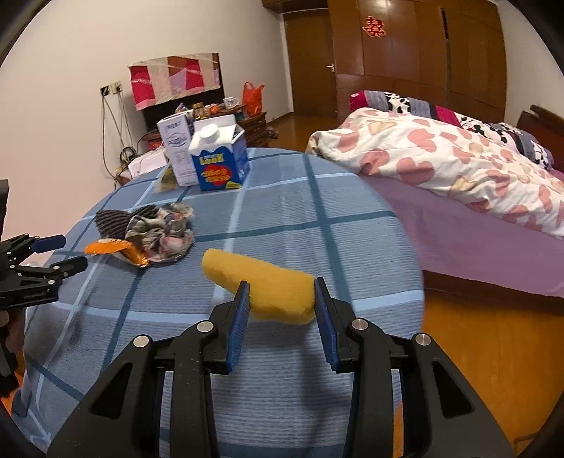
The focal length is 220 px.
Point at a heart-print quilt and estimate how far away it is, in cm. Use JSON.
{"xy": [437, 156], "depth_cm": 48.4}
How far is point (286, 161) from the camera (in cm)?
37.2
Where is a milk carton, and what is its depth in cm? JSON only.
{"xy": [218, 147], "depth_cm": 29.1}
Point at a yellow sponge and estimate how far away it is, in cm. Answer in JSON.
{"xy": [282, 296], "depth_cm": 11.4}
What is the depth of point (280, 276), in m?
0.12
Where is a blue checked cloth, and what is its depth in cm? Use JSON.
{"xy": [304, 214], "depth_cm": 25.1}
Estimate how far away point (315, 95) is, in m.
3.25
